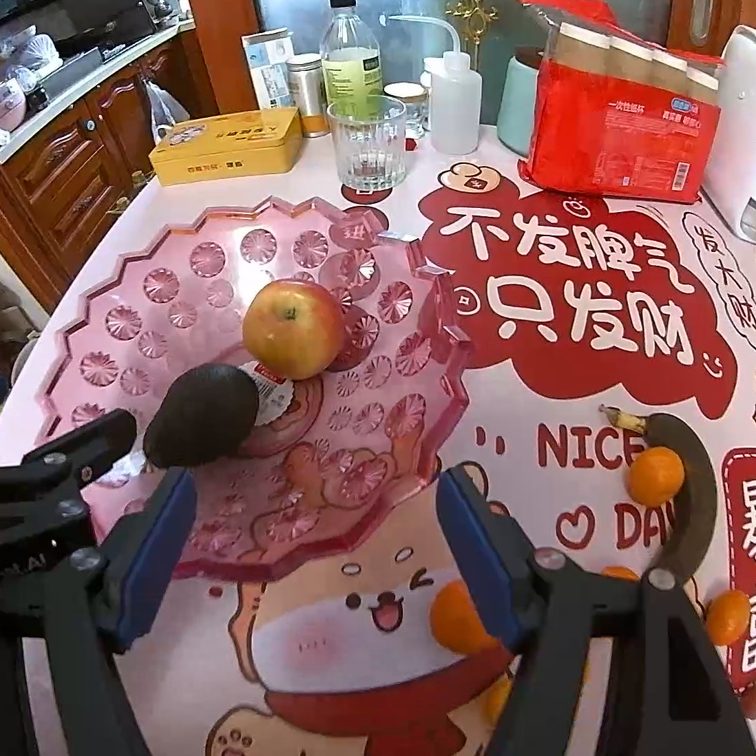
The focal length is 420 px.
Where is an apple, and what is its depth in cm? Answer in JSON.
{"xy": [293, 328], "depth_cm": 26.2}
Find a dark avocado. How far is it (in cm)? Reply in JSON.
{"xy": [205, 415], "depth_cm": 24.0}
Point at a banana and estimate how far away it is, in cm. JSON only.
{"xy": [664, 430], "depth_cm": 21.5}
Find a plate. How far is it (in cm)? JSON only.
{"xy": [358, 436], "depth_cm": 25.1}
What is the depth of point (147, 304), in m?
0.313
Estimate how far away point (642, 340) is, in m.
0.280
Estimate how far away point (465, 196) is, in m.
0.403
